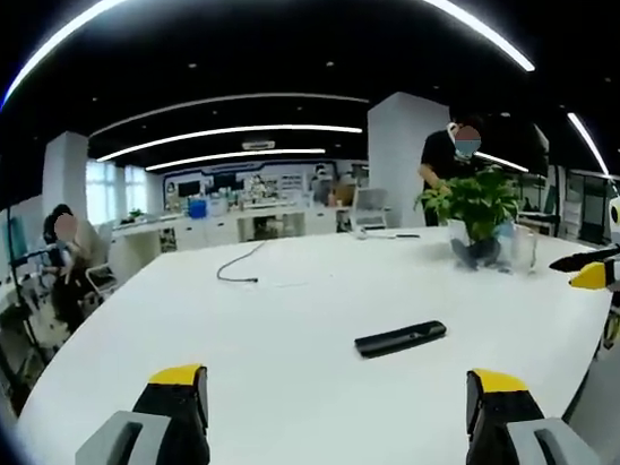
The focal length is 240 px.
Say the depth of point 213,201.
Approx. 3.203 m.
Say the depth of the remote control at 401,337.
Approx. 0.315 m.
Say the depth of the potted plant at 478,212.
Approx. 0.637 m.
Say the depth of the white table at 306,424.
Approx. 0.193 m.
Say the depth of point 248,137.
Approx. 4.851 m.
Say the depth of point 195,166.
Approx. 4.900 m.
